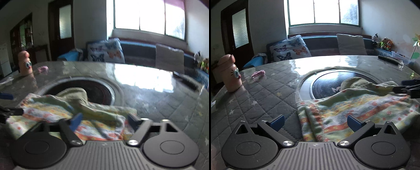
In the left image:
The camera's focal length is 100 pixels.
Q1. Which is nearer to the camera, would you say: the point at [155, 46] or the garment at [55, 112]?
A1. Between the garment at [55, 112] and the point at [155, 46], the nearer to the camera turns out to be the garment at [55, 112].

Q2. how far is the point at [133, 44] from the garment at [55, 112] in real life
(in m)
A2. The distance from the garment at [55, 112] to the point at [133, 44] is 1.741 meters.

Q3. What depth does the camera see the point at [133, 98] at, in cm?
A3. The z-distance from the camera to the point at [133, 98] is 26.7 centimeters.

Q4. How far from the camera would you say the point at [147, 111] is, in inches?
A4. The depth of the point at [147, 111] is 8.7 inches.

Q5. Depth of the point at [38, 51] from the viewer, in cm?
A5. The camera is separated from the point at [38, 51] by 229.6 centimeters.

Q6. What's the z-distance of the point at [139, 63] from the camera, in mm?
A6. The distance from the camera to the point at [139, 63] is 1637 millimeters.

